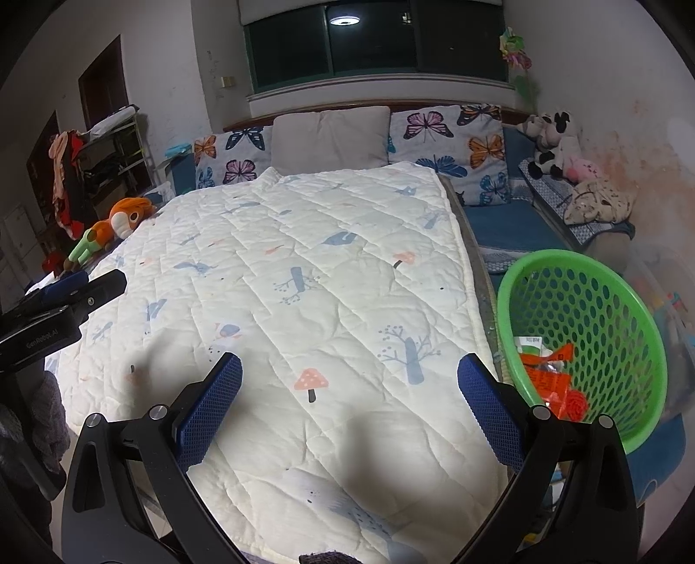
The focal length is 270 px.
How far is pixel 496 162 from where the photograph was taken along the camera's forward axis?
1.015m

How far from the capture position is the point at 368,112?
1.041 metres

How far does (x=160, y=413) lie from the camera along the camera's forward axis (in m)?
0.061

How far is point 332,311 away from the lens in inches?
10.51

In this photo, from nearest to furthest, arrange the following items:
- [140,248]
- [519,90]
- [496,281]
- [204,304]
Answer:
[204,304] → [140,248] → [496,281] → [519,90]

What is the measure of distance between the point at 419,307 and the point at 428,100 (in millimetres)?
1828

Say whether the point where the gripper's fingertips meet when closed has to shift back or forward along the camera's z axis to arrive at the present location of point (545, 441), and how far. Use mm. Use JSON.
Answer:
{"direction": "back", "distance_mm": 81}

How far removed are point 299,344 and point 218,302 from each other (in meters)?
0.130

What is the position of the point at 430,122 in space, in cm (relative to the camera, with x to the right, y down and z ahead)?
(35.6, -69.3, 99.8)

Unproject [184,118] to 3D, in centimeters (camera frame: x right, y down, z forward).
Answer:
(-111.7, -109.6, 131.4)

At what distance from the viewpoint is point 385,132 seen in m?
1.069

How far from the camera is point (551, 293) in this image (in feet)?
1.012

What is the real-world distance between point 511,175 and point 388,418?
4.475 feet

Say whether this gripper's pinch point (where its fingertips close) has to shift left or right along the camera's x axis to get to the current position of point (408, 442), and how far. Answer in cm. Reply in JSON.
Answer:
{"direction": "right", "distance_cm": 4.0}

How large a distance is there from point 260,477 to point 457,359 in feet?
0.595

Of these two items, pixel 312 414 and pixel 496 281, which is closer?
pixel 312 414

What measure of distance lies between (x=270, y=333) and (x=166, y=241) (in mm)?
405

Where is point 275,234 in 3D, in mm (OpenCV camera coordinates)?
(-116, -72, 406)

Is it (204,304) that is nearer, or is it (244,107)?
(204,304)

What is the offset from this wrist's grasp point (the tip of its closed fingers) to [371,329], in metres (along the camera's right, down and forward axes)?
(0.019, 0.009, 0.114)

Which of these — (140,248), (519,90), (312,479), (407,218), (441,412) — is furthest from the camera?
(519,90)

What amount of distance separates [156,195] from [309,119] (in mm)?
1210

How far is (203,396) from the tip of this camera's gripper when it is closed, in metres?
0.074

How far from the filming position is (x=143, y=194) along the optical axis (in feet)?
4.907

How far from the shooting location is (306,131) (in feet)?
3.690

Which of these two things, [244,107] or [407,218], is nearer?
[407,218]

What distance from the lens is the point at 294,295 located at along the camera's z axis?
0.958 ft
